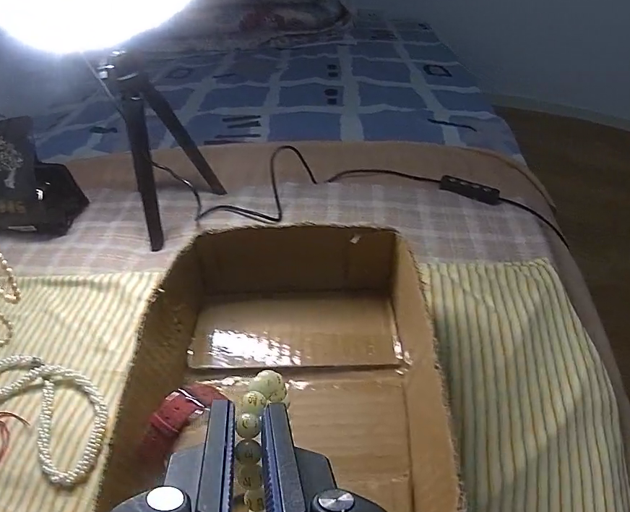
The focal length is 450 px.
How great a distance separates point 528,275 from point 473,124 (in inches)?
15.45

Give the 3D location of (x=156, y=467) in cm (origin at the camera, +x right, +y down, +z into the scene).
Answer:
(-9.0, 12.4, 22.8)

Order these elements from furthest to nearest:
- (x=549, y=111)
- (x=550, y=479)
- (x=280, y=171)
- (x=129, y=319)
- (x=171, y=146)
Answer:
(x=549, y=111), (x=171, y=146), (x=280, y=171), (x=129, y=319), (x=550, y=479)

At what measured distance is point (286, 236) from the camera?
1.113ft

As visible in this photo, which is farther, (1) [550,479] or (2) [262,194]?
(2) [262,194]

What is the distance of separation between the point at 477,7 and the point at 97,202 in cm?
150.8

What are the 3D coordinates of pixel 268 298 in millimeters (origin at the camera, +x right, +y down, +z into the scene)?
(-38, 34, 359)

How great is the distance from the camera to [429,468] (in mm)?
223

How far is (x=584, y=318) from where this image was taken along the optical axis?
0.35 meters

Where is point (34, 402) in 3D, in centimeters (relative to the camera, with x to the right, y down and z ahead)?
(-21.9, 11.4, 28.6)

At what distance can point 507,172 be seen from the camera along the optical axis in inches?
21.16

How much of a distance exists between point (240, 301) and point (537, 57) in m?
1.68

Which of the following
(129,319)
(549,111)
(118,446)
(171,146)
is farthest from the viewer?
(549,111)

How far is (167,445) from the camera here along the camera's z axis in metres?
0.21

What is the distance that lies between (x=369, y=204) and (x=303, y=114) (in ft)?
1.02

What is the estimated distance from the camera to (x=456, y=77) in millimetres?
893

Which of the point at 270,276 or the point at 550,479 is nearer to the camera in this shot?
the point at 550,479

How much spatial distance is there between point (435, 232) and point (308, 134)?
0.950 ft

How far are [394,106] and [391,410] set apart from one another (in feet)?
1.91

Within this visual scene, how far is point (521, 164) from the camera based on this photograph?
0.56m

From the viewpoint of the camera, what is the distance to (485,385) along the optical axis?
29.3 centimetres

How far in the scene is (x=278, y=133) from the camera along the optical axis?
2.152 feet

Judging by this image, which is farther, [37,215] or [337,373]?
[37,215]
